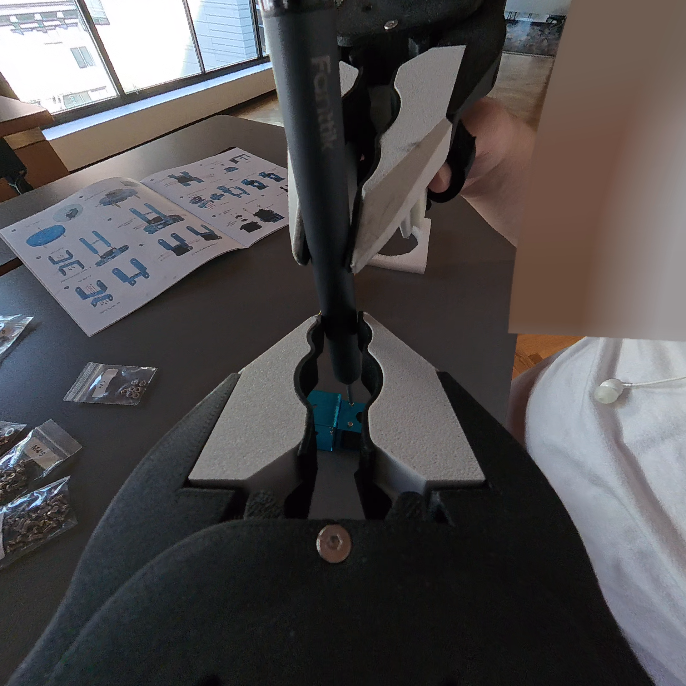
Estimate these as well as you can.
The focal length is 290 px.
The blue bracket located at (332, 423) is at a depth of 0.195 metres.
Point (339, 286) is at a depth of 0.115 metres.
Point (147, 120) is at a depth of 3.004 metres.
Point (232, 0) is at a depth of 3.635 metres.
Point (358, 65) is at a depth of 0.137 metres.
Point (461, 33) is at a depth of 0.118 metres.
